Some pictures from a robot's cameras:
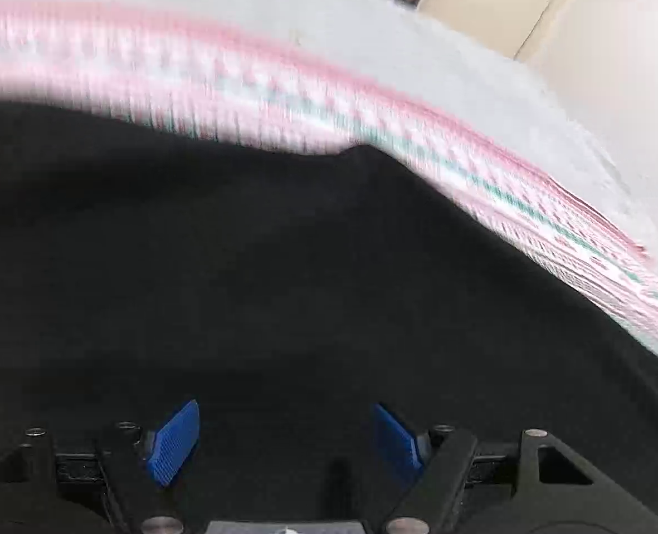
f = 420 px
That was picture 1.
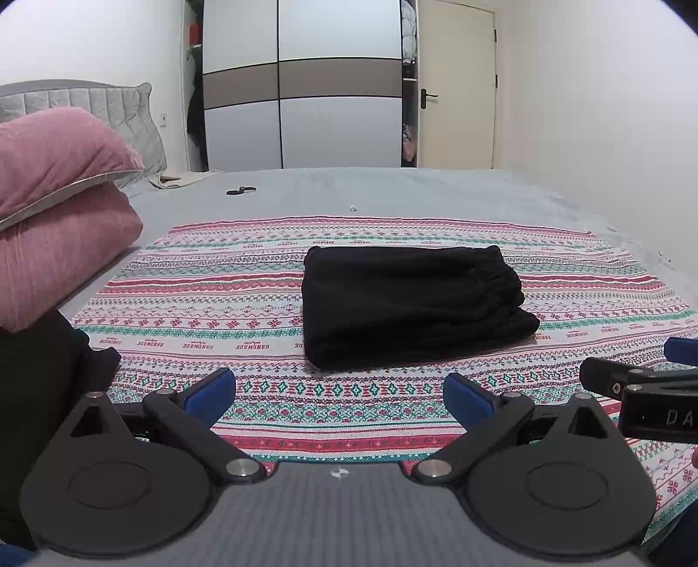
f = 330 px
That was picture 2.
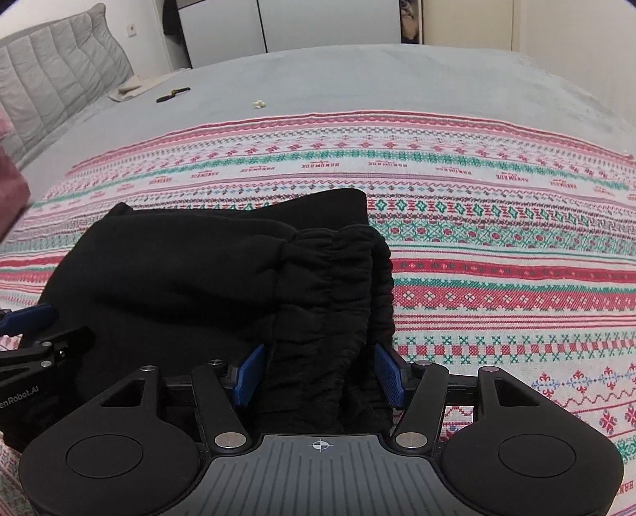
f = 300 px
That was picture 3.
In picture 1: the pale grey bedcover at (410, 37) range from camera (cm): 75.5
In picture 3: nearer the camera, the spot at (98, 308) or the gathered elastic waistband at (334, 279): gathered elastic waistband at (334, 279)
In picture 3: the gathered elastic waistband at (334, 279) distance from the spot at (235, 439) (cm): 9.5
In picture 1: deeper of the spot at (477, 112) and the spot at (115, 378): spot at (477, 112)
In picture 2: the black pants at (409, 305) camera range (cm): 33.9
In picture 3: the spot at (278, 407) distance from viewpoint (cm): 11.7
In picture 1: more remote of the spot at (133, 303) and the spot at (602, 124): spot at (602, 124)
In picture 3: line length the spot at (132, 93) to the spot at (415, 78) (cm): 114.1
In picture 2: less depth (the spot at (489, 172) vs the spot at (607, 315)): spot at (607, 315)
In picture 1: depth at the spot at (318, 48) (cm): 51.2
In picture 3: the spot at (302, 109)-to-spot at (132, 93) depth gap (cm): 57.0
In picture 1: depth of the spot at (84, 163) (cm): 18.6
